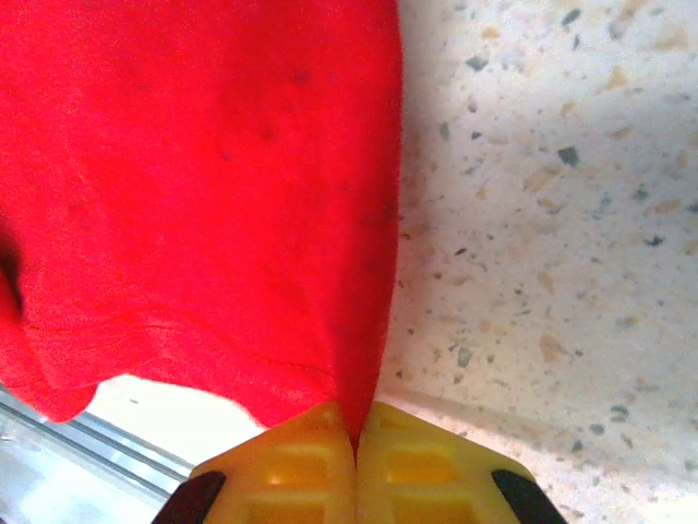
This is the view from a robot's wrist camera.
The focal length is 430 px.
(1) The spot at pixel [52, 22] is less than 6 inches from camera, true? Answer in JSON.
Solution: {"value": true}
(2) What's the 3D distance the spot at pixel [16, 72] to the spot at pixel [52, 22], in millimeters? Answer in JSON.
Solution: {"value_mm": 20}
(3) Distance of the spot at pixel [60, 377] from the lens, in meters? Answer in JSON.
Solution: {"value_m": 0.139}
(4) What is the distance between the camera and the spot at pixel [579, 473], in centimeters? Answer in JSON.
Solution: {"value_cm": 8.7}
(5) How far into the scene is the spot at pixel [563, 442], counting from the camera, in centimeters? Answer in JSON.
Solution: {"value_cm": 8.5}
